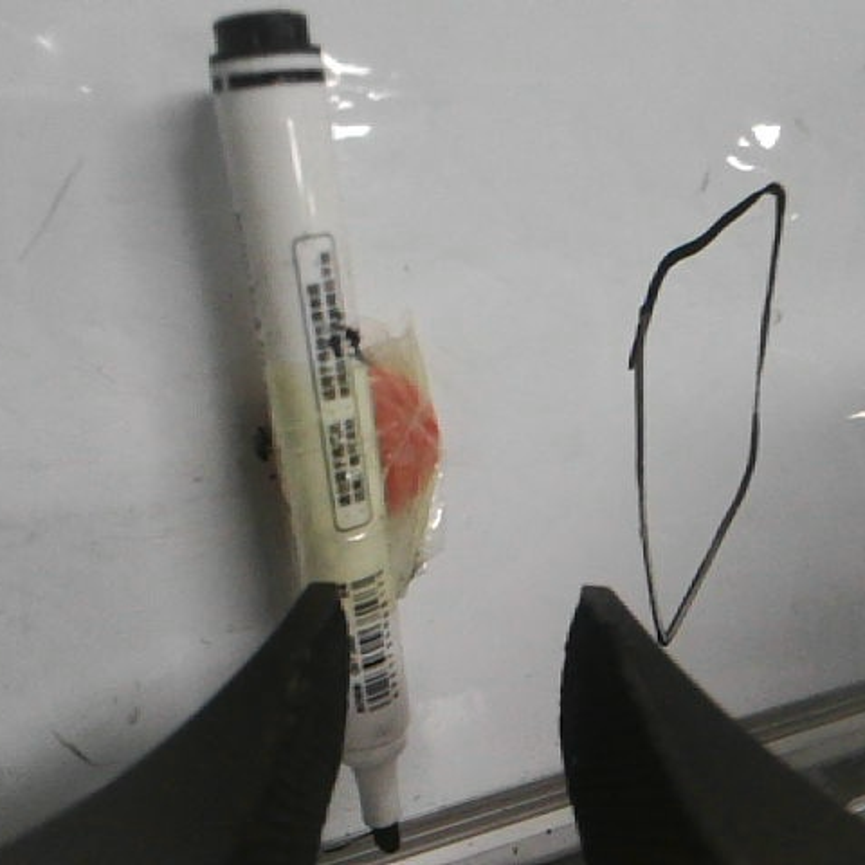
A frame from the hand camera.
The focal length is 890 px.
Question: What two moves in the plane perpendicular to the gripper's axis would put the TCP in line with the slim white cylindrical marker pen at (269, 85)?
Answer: 2.5 cm to the left, 6.9 cm up

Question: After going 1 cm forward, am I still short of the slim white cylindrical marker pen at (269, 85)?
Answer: yes

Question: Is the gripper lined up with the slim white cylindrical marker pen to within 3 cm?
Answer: no

